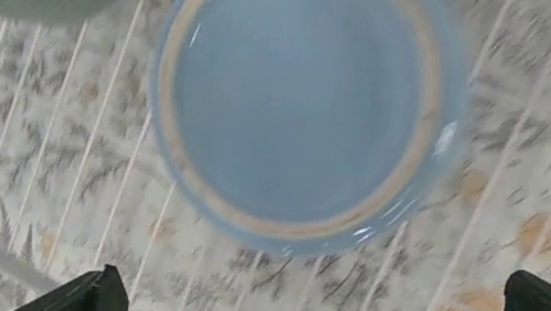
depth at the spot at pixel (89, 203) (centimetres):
39.0
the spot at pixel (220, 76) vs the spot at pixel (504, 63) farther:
spot at pixel (504, 63)
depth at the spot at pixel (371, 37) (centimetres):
18.8
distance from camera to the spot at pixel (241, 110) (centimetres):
20.4
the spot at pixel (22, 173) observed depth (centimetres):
40.9
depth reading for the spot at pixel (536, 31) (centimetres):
29.3
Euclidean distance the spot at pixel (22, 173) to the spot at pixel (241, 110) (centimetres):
25.2
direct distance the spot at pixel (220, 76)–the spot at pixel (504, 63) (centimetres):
15.4
